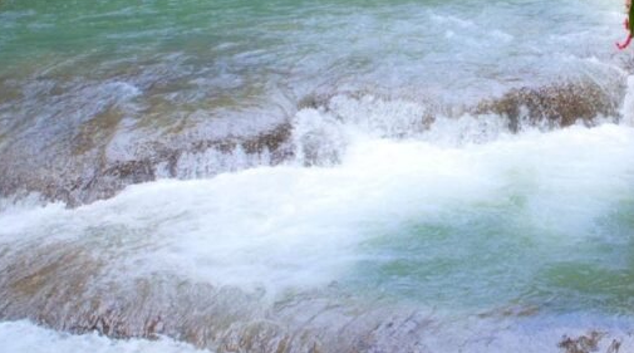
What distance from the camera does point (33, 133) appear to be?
23.2 ft

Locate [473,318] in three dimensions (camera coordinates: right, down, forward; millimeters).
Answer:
(740, 667, 4651)

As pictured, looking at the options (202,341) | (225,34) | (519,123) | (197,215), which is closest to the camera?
(202,341)

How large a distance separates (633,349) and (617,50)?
14.0ft

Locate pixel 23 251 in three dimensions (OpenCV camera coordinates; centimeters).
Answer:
(-169, 43, 584)

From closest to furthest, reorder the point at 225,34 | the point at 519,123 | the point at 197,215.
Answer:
the point at 197,215 → the point at 519,123 → the point at 225,34

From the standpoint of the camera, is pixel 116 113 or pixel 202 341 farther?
pixel 116 113

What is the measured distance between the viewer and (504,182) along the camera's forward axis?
252 inches

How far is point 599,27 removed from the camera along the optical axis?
8725mm

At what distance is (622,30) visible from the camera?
338 inches

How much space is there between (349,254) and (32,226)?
2092mm

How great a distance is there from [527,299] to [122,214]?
2647 mm

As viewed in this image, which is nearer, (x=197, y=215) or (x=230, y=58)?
(x=197, y=215)

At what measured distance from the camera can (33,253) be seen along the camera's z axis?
5.81m

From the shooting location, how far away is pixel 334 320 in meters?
4.79

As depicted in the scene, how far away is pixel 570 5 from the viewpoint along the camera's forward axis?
31.8ft

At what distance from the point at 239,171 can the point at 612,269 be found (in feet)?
8.91

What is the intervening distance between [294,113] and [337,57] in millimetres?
1156

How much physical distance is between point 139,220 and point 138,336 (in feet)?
3.68

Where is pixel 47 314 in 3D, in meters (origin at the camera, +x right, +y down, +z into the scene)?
(-1.41, 0.72, 5.32)

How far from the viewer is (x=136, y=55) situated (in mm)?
8570

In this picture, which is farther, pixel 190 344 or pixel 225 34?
pixel 225 34

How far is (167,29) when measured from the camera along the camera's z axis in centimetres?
957
